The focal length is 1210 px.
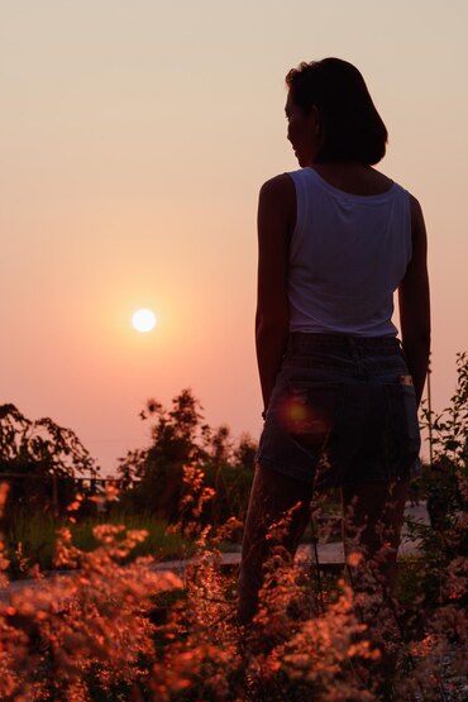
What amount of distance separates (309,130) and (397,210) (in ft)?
1.15

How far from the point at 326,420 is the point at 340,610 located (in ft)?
4.14

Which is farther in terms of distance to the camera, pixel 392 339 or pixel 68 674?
pixel 392 339

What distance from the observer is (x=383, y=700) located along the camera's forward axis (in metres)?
3.06

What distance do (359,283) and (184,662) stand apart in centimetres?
168

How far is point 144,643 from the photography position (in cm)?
239

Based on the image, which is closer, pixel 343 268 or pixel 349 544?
pixel 349 544

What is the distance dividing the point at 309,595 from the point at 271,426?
0.60 metres

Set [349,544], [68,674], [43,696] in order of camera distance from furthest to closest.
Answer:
[43,696] > [349,544] > [68,674]

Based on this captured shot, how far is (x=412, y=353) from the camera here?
366 centimetres

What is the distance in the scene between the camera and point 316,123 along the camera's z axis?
3.53m

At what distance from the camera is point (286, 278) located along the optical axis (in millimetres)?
3370

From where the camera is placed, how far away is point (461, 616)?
2.30m

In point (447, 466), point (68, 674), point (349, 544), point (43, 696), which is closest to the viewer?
point (68, 674)

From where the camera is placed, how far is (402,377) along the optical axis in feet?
11.1

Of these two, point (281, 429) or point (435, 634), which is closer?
point (435, 634)

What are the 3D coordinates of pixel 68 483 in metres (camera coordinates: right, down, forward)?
(-1.95, 1.57, 14.28)

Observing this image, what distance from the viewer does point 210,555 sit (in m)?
3.26

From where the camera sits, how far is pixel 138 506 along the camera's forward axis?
15457mm

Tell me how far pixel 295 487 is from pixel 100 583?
131cm

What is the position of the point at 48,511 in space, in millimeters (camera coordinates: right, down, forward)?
(-2060, 1786, 13437)

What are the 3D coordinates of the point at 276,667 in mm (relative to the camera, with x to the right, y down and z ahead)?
(73, 543, 2076)

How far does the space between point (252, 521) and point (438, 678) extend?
0.73m
